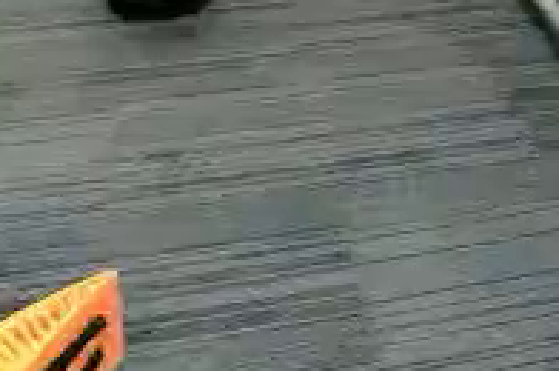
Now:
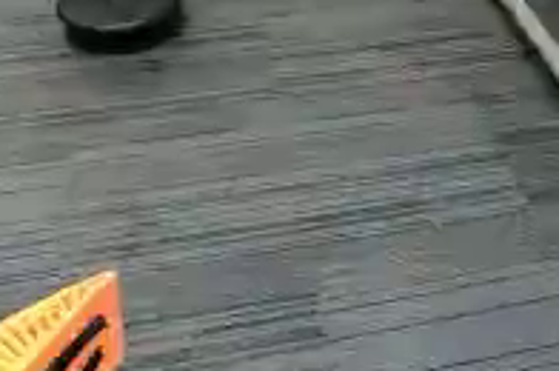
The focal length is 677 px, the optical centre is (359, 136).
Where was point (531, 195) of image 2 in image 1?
[540, 144]
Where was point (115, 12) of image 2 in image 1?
out of view
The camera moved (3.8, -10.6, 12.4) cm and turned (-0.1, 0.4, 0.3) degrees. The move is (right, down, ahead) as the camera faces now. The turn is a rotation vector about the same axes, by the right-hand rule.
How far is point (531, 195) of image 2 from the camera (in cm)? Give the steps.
In image 1: (540, 144)
Lens distortion: small
Without the rotation = (540, 144) rotated by (0.1, -0.4, -0.3) degrees = (535, 142)
Shift in y = 142 - 195 = -53 px
Pixels from centre = 142 - 136 = 6 px
Depth = (focal length * move down - pixels from centre * move ahead) / shift = (677 * (-10.6) - 6 * 12.4) / (-53) = (-7176.2 - 74.4) / (-53) = -7250.6 / (-53) = 136.8 cm
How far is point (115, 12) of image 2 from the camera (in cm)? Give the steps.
In image 1: out of view, so can't triangulate
Depth: about 170.2 cm
